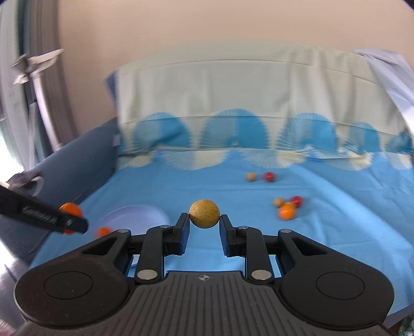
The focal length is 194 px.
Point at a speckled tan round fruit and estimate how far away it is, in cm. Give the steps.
Position in the image: (204, 213)
Endpoints: (202, 199), (206, 228)
Span in the image = √((206 - 202)² + (228 - 199)²) = 29 px
Physical span ≈ 2.1 cm
Distance = focal length · physical span / span in the image = 194 · 2.1 / 29 = 14.0 cm
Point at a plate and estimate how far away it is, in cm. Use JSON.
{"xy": [140, 214], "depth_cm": 47.1}
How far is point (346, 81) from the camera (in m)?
0.56
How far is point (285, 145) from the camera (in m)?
0.69
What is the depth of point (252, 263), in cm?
6.6
